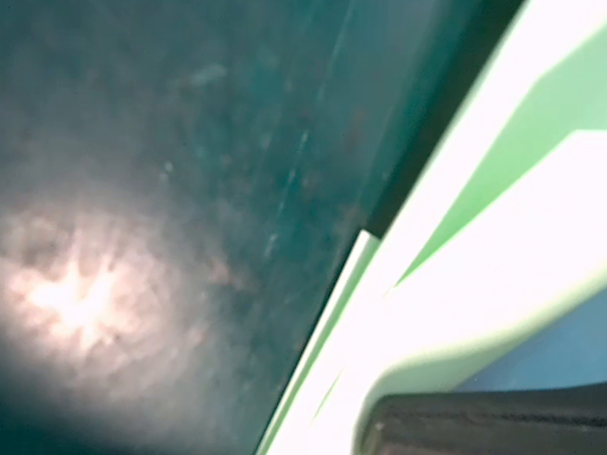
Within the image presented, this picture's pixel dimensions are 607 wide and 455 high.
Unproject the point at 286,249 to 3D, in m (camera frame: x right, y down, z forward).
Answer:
(-0.003, 0.003, 0.074)

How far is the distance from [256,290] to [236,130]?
0.073ft

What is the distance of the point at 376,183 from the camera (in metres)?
0.082

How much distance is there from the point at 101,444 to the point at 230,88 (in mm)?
43

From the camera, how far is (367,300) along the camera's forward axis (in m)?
0.091

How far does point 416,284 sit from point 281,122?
4.6cm

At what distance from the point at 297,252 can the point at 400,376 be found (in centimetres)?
4.5

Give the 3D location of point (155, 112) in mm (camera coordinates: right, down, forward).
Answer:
(-15, -11, 53)

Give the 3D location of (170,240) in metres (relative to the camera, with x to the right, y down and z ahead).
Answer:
(-0.016, 0.001, 0.060)

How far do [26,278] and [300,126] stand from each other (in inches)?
1.42

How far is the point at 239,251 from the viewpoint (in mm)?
68

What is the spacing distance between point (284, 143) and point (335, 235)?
0.019 meters

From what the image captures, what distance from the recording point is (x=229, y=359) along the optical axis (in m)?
0.075

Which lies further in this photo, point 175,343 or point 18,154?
point 175,343

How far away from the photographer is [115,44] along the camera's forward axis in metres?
0.048

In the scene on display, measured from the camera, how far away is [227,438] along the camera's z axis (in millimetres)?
81

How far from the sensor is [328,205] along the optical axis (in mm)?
77

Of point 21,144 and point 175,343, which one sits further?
point 175,343

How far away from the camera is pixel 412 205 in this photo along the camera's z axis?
88mm

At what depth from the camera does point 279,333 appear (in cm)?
8.0
